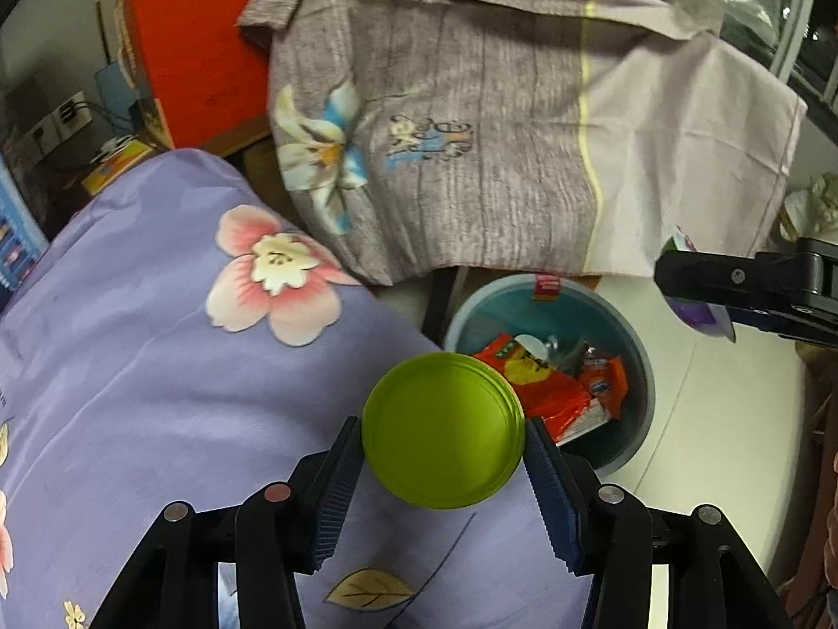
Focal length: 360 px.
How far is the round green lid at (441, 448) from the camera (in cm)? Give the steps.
Real size ≈ 5.4 cm
Edges: (440, 508), (445, 353)
Size in pixels = √((445 - 440)² + (508 - 353)²) = 155 px
Distance = focal length × real size / size in pixels = 360 × 5.4 / 155 = 12.5 cm
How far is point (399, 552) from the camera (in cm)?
18.7
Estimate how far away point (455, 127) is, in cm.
46.0
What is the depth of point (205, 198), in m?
0.293
